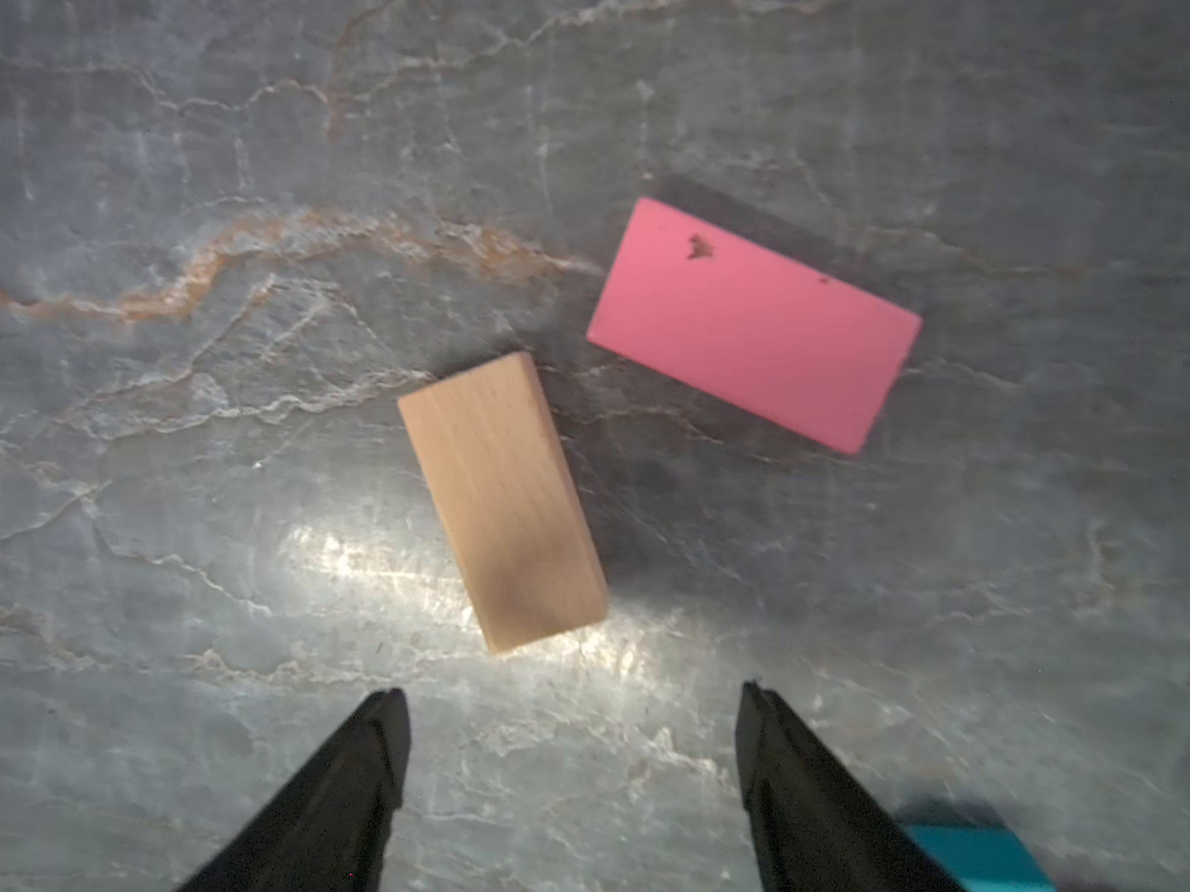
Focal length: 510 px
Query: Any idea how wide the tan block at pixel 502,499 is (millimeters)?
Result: ~31 millimeters
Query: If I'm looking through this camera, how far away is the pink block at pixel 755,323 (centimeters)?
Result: ~10.1 centimeters
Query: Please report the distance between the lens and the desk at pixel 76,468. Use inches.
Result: ~5.3 inches
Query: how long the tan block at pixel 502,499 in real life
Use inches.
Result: ~2.3 inches
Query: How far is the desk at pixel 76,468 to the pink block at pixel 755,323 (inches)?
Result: ~6.9 inches
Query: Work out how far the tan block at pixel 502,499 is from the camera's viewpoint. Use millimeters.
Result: ~112 millimeters
